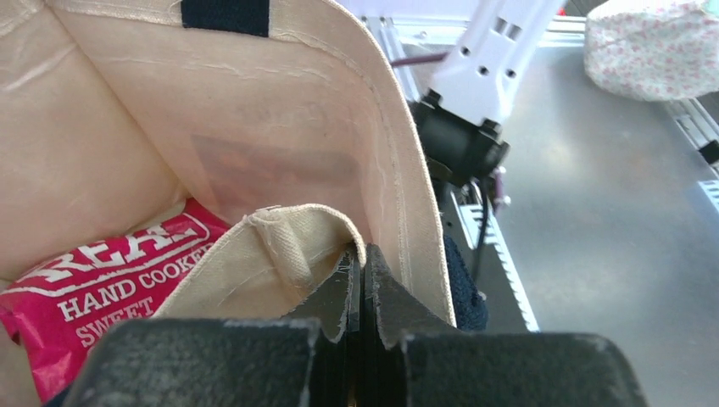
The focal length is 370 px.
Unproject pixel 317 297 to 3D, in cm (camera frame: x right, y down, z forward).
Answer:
(-1.2, 2.2, 9.0)

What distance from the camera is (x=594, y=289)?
15.65 inches

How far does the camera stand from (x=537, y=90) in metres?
0.546

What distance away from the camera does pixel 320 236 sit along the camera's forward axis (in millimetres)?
132

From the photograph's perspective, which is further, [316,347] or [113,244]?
[113,244]

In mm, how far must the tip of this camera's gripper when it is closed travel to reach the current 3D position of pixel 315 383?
115

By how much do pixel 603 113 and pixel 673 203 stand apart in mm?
161

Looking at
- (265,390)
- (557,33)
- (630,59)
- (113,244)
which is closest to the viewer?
(265,390)

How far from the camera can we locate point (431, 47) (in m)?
0.550

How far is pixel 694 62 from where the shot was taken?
49.0 centimetres

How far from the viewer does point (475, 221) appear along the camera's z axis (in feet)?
1.362

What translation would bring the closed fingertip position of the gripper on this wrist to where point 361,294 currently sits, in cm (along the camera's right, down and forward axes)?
(0.0, 0.5, -5.5)

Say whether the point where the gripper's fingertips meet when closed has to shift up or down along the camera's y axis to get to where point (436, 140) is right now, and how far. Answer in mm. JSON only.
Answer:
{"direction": "up", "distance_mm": 70}

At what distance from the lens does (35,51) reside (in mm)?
183

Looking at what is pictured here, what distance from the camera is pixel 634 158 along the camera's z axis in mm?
512

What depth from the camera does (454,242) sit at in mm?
394

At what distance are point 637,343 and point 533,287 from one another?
119 mm

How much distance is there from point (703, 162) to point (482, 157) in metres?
0.471

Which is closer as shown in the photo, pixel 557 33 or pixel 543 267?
pixel 543 267

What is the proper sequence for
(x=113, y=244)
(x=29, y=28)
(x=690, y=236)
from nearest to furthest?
(x=29, y=28), (x=113, y=244), (x=690, y=236)

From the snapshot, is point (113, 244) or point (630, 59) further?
point (630, 59)

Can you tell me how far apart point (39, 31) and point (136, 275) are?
16.4 centimetres

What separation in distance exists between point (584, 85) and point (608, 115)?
0.065 metres

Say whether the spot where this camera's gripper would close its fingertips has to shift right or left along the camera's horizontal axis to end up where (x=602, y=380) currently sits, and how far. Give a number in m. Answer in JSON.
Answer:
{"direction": "right", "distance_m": 0.022}

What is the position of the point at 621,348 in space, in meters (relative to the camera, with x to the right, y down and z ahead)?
(0.260, 0.144, 0.370)

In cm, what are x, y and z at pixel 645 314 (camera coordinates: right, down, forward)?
(30.4, 11.7, 39.4)

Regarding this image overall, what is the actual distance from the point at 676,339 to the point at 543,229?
173 millimetres
